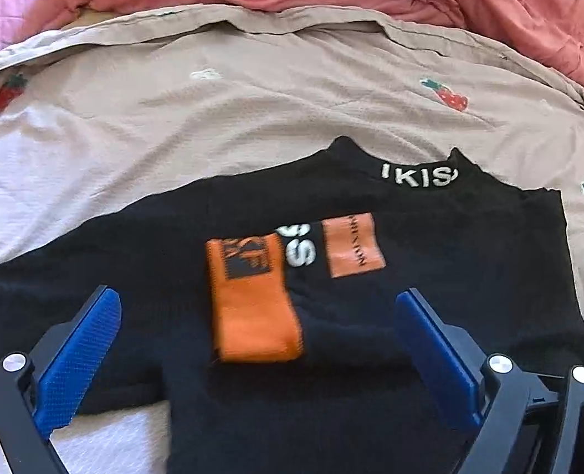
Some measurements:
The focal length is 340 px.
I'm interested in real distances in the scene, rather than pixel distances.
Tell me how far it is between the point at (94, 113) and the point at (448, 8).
~63 centimetres

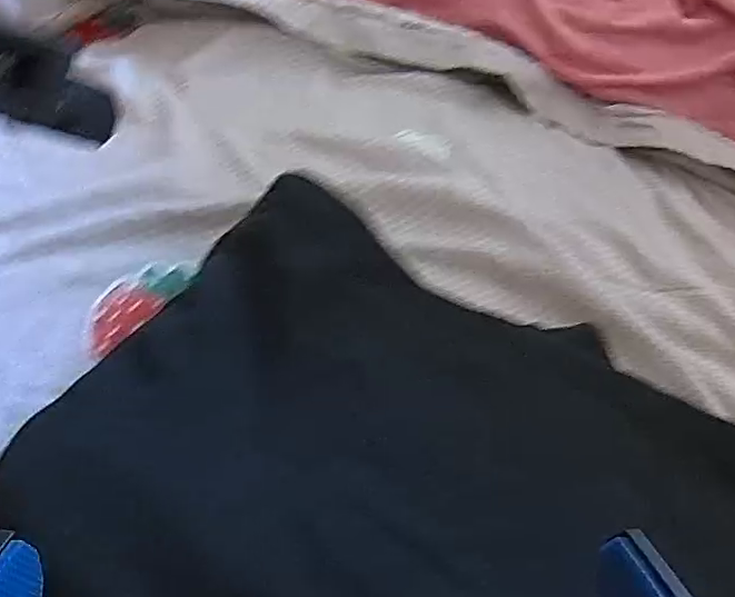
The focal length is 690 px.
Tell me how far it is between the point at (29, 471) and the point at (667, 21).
~54 centimetres

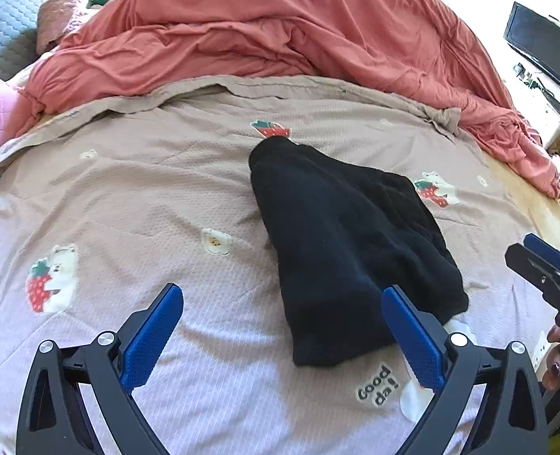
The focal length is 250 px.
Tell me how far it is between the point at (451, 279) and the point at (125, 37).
~67 centimetres

